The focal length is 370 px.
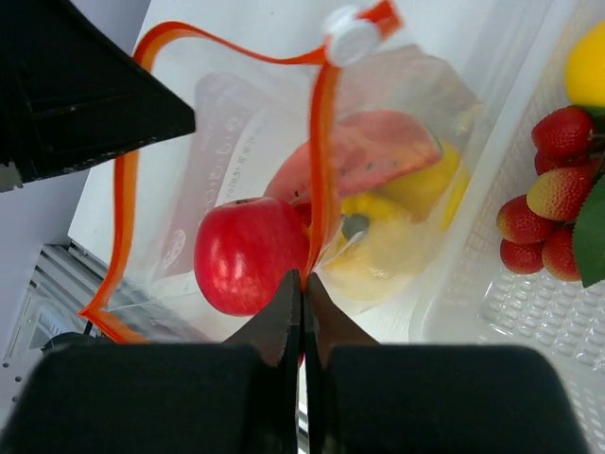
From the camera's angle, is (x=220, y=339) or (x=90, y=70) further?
(x=220, y=339)

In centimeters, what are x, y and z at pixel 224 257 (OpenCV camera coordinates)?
(-3.8, 1.2, 17.4)

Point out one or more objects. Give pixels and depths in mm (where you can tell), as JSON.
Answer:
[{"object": "zipper", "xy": [321, 152]}, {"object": "pink melon slice", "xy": [378, 152]}, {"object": "red apple", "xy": [248, 256], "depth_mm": 174}, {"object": "yellow pepper", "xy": [378, 248]}, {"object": "lemon", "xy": [588, 66], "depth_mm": 250}]

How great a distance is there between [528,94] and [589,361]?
22.5 cm

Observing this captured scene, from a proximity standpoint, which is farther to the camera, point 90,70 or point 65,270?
point 65,270

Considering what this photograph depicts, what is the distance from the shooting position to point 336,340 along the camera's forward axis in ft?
0.26

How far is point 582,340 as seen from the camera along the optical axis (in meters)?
0.31

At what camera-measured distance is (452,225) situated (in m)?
0.27

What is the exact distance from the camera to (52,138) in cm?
13.9

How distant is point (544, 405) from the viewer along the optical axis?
3.1cm

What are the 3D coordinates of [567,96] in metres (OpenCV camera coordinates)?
(0.195, -0.100, 0.273)

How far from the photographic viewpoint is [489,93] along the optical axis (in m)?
0.36

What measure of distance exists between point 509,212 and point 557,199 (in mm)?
43

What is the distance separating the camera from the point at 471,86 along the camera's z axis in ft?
1.21

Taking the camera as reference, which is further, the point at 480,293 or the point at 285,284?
the point at 480,293

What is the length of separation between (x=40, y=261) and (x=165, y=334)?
1.076ft

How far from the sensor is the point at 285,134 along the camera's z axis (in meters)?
0.45

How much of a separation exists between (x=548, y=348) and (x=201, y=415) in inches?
14.68
